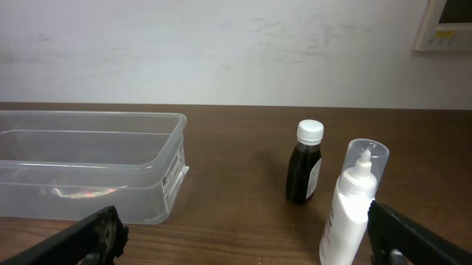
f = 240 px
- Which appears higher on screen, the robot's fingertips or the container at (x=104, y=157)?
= the container at (x=104, y=157)
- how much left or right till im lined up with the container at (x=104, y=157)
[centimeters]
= 22.5 left
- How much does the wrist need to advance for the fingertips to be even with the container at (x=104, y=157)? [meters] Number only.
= 0.281
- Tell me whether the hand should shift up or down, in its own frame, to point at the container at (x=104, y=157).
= down
